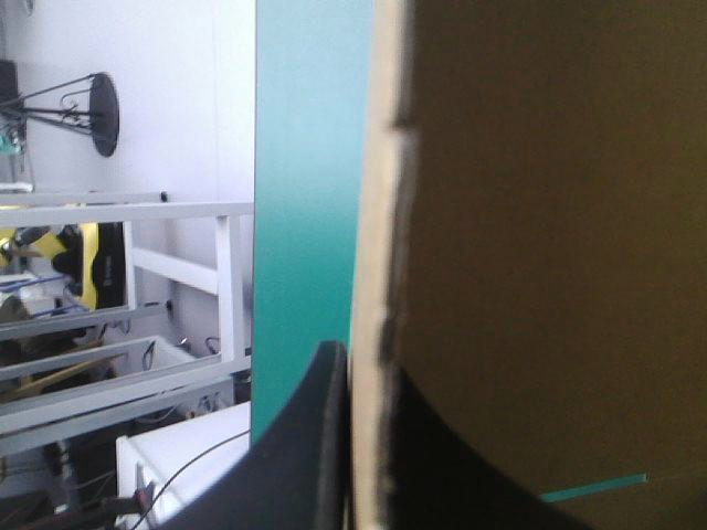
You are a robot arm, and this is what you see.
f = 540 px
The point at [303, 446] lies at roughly 7.7 centimeters from the camera.
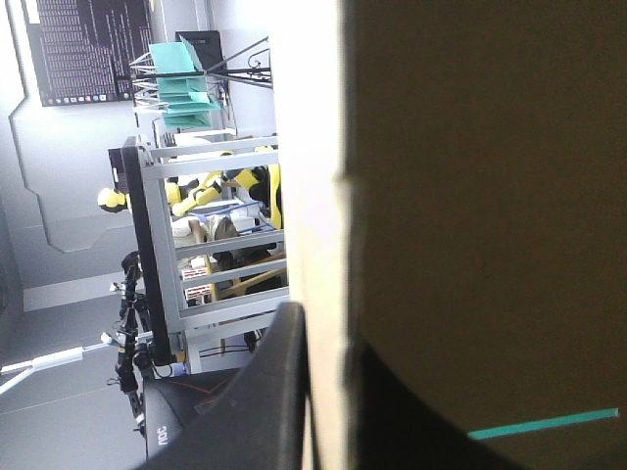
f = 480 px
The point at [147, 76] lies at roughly 331.6 centimeters from the camera.
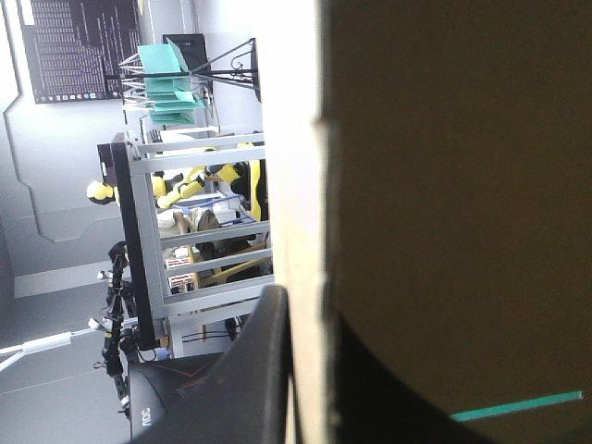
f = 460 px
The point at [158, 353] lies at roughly 181.8 centimeters from the camera.
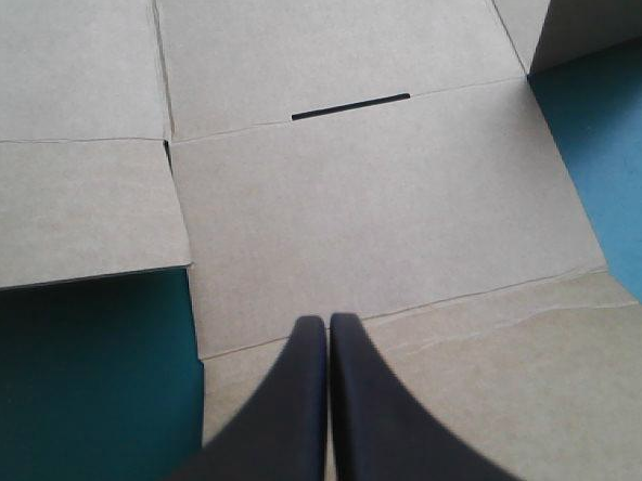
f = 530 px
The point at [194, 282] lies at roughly 22.3 centimeters from the camera.
